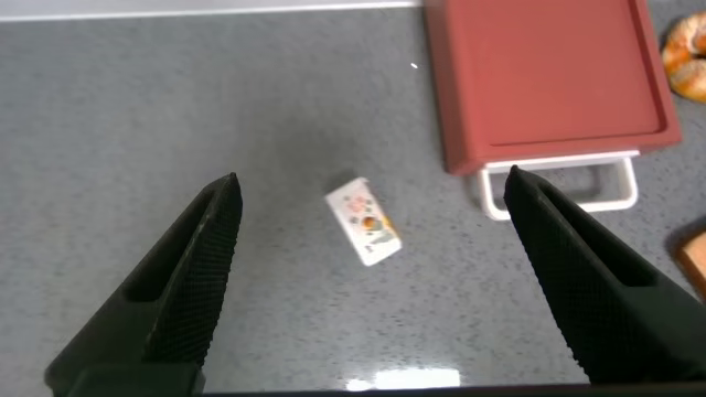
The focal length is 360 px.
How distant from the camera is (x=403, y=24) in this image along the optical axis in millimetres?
429

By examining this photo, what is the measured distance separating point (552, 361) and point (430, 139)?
0.853 ft

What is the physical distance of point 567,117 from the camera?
0.326 m

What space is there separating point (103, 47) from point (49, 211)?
7.98 inches

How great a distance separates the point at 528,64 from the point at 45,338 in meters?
0.554

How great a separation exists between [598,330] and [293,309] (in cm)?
32.2

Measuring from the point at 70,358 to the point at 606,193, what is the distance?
467 millimetres

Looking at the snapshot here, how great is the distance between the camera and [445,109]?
37.6 centimetres

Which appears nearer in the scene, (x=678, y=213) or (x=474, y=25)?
(x=474, y=25)

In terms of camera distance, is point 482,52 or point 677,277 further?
point 677,277

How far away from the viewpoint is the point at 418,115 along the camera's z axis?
0.406 m

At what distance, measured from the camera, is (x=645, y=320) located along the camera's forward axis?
64 millimetres

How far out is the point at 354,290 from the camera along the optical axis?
0.369 meters

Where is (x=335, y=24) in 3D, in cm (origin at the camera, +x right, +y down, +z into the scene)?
(-1.2, -20.9, 43.0)

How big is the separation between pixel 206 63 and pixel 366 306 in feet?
1.095

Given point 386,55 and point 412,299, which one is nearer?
point 412,299

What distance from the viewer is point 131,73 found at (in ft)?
1.378

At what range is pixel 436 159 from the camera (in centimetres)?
39.6

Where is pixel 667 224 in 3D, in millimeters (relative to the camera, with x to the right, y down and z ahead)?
(347, 29, 380)

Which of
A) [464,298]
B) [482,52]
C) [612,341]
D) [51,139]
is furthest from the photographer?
[51,139]

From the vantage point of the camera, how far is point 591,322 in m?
0.078

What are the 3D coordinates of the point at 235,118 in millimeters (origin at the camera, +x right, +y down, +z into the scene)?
(-127, -90, 407)

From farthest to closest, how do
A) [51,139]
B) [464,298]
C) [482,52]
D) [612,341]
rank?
[51,139]
[464,298]
[482,52]
[612,341]
